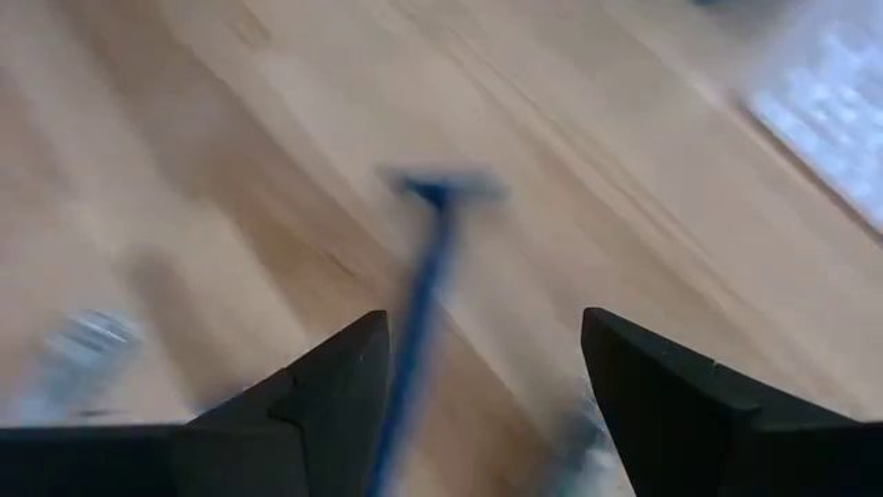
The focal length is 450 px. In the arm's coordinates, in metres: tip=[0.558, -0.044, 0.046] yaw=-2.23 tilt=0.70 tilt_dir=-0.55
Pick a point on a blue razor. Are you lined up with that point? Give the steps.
Blue razor: at (421, 289)
Where the gripper would land if lowered vertically: (493, 347)
Error right in the picture ≈ -0.025 m
Error up in the picture ≈ 0.020 m
Picture right, in the arm's axes = (cos(yaw), sin(yaw)) = (cos(-2.23), sin(-2.23)) = (-0.612, -0.790)
Picture up, in the arm's axes = (-sin(yaw), cos(yaw)) = (0.790, -0.612)
Move = error right × picture right + error up × picture up = -0.025 × (-0.612, -0.790) + 0.020 × (0.790, -0.612) = (0.031, 0.008) m
New position = tip + move = (0.558, -0.044) + (0.031, 0.008) = (0.589, -0.036) m
Distance to move = √(0.031² + 0.008²) = 0.032 m
Lined up (within 0.02 m)? 0.032 ≥ 0.02, so no
